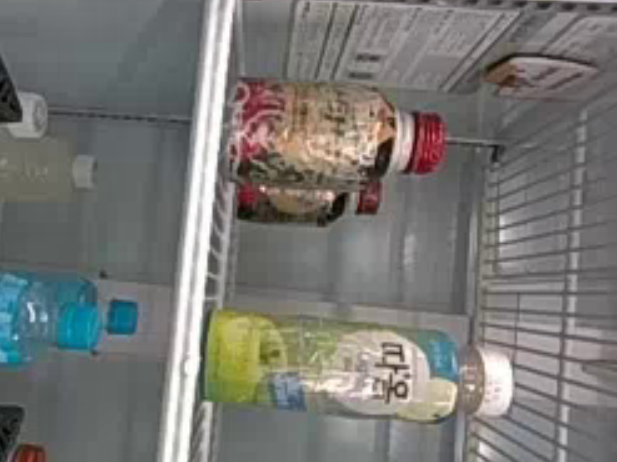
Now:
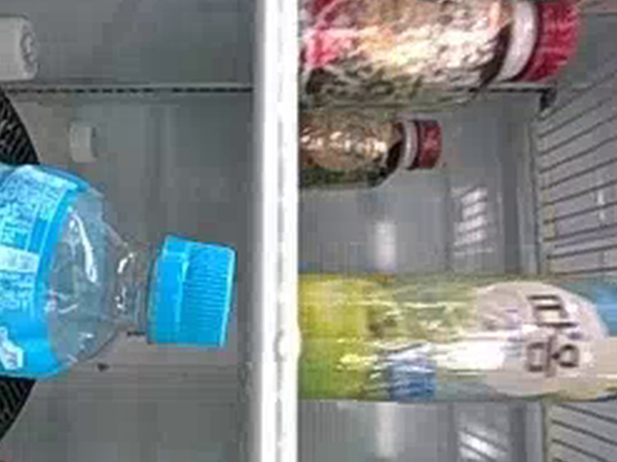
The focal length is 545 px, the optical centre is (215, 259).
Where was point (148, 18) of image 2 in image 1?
[146, 72]
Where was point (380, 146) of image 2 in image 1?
[328, 195]
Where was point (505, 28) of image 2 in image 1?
[387, 141]
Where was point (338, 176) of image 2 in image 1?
[291, 217]
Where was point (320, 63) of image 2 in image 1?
[247, 157]
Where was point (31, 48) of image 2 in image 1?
[40, 115]
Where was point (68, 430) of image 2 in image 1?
[62, 403]
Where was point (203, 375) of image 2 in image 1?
hidden
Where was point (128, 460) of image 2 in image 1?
[110, 433]
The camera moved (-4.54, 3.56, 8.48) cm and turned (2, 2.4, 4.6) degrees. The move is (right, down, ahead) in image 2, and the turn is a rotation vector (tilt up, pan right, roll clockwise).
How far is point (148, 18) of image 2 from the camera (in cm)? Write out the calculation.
Same point in image 1: (146, 72)
Lens distortion: small
Corrected for the turn = (146, 72) rotated by (-2, -2.4, -4.6) degrees = (110, 99)
Disparity in y = 99 - 18 = 81 px
Pixels from centre = 99 - 259 = -160 px
Depth = (focal length * move down - pixels from centre * move ahead) / disparity = (545 * 3.56 - (-160) * 8.48) / 81 = (1940.2 - (-1356.8)) / 81 = 3297 / 81 = 40.7 cm
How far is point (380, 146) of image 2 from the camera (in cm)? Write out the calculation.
Same point in image 1: (328, 195)
Lens distortion: small
Corrected for the turn = (328, 195) rotated by (-2, -2.4, -4.6) degrees = (299, 207)
Disparity in x = 299 - 380 = -81 px
Pixels from centre = 299 - 215 = 84 px
Depth = (focal length * move right - pixels from centre * move ahead) / disparity = (545 * (-4.54) - 84 * 8.48) / (-81) = (-2474.3 - 712.32) / (-81) = -3186.62 / (-81) = 39.3 cm
